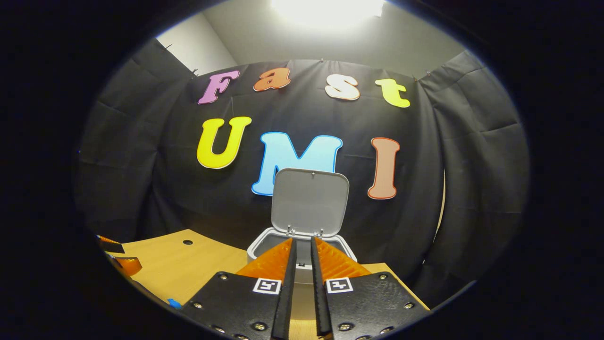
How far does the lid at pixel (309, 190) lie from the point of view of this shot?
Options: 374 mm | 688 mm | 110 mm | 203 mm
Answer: 374 mm
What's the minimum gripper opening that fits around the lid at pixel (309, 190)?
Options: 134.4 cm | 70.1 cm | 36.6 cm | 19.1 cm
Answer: 19.1 cm
